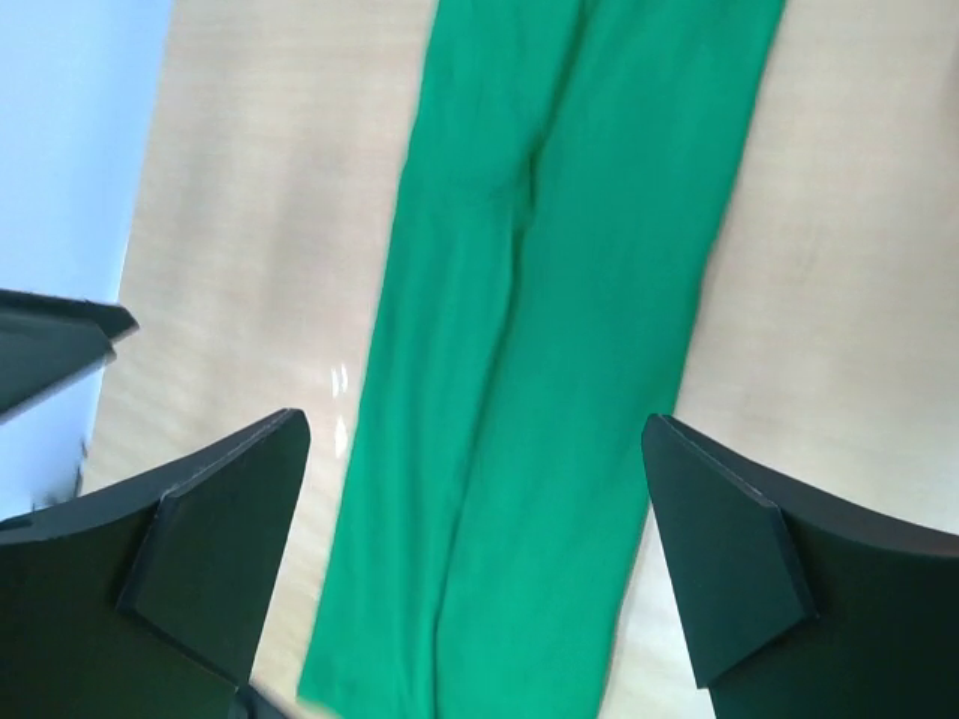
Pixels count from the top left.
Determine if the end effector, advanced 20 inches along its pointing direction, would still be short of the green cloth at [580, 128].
Nope.
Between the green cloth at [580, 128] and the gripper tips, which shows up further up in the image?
The green cloth at [580, 128].
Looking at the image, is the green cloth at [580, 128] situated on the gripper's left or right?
Right.
